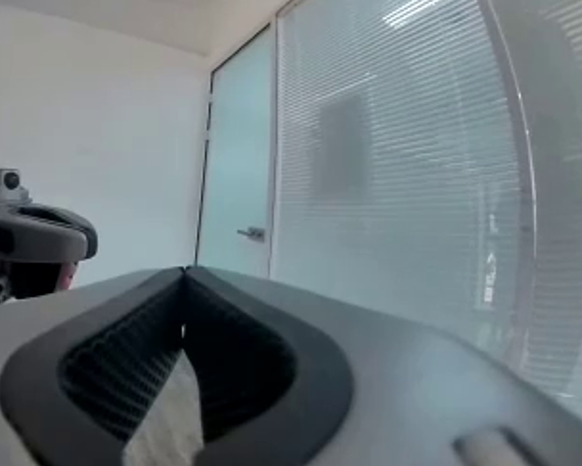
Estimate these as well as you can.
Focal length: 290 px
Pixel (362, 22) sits 0.99 m from the camera.
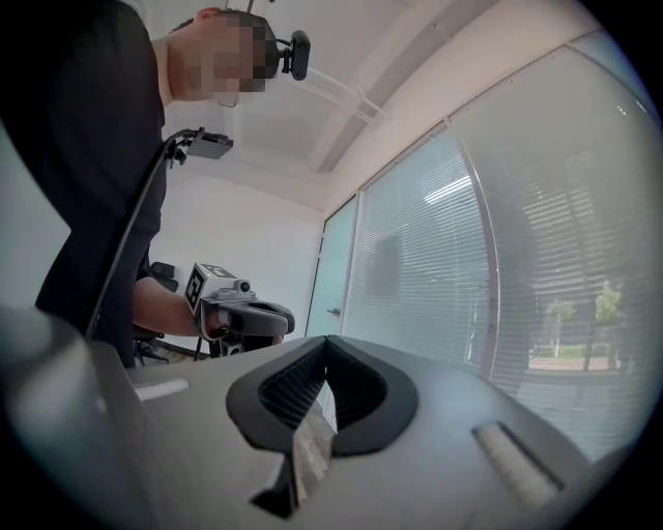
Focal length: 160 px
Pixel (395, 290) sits 0.88 m from the camera.
